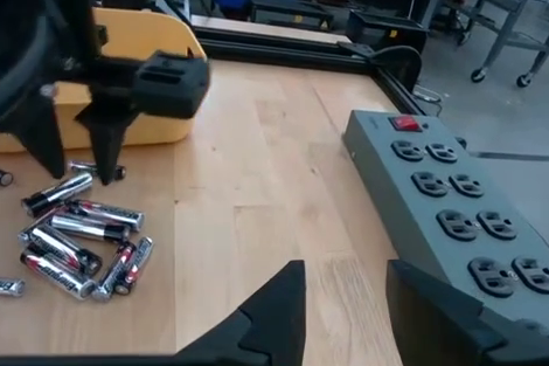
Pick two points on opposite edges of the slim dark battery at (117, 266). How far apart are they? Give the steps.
True size: about 4.3 cm
Opposite edges: (99, 299), (131, 242)
Apparent size = sqrt((131 - 99)^2 + (299 - 242)^2) = 65 px
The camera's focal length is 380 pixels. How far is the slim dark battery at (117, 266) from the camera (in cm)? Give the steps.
Depth = focal length * true size / apparent size = 380 * 4.3 / 65 = 25.1 cm
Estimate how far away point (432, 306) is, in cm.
7.5
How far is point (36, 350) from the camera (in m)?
0.202
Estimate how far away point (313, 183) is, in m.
0.364
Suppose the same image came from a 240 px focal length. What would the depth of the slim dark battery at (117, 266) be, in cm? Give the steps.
Depth = focal length * true size / apparent size = 240 * 4.3 / 65 = 15.9 cm
